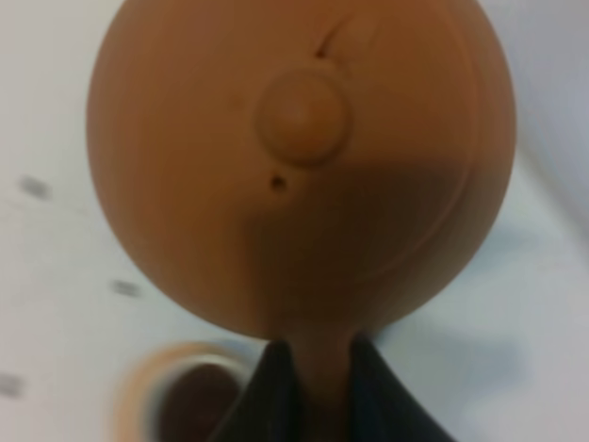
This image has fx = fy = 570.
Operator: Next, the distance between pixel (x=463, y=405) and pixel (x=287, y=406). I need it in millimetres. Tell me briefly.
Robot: Going straight from pixel (x=463, y=405) to pixel (x=287, y=406) covers 265 millimetres.
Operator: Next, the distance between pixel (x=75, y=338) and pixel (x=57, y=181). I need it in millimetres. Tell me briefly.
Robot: Going straight from pixel (x=75, y=338) to pixel (x=57, y=181) covers 77 millimetres.
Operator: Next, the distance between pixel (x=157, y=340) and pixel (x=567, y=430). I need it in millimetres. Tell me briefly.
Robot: Going straight from pixel (x=157, y=340) to pixel (x=567, y=430) covers 249 millimetres.
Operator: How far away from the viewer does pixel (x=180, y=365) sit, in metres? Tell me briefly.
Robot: Relative to the camera, pixel (x=180, y=365) sits at a depth of 0.282 metres.
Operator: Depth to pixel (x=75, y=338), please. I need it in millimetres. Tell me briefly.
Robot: Relative to the camera, pixel (x=75, y=338) sits at a depth of 272 millimetres.
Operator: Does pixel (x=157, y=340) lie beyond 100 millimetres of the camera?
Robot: yes
